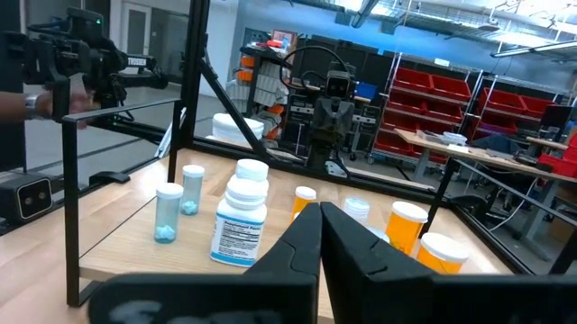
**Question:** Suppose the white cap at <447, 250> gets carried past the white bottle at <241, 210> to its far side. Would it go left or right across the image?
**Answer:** left

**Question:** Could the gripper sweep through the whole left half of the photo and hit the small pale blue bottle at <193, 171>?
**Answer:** yes

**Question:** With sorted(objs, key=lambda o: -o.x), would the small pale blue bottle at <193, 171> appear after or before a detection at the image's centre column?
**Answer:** after

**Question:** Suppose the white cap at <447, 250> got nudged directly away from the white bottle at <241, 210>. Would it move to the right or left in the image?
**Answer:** right

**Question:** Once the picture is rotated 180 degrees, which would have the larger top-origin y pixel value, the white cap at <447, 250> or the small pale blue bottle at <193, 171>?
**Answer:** the small pale blue bottle

